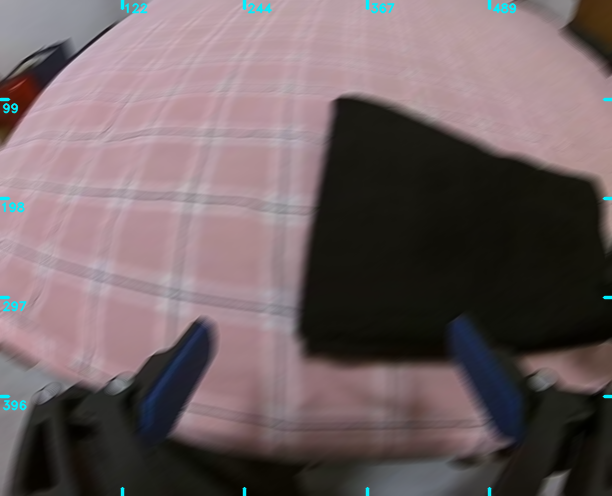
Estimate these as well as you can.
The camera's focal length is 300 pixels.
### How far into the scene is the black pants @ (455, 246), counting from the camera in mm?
Estimated at 237 mm.

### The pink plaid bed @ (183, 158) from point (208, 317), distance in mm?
About 171 mm apart.

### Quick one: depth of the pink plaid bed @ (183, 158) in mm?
The camera is 290 mm from the pink plaid bed @ (183, 158).

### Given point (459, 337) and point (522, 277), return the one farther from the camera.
point (522, 277)

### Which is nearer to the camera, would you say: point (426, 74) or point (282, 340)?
Point (282, 340), I think.

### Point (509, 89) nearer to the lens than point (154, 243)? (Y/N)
N

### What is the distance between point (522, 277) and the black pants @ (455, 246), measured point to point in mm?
Close to 74 mm.

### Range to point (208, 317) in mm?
The depth is 219 mm.

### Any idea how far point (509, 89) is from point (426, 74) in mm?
Roughly 168 mm in a straight line.

